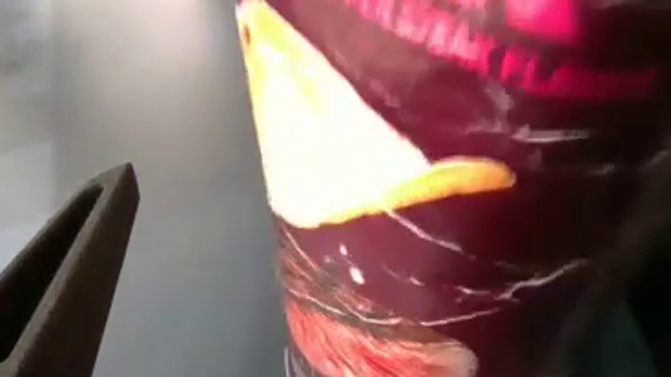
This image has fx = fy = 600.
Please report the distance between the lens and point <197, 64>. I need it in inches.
10.2 inches
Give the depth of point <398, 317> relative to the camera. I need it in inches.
3.3 inches
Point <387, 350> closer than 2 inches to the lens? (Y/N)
N
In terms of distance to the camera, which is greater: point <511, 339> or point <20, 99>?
point <20, 99>
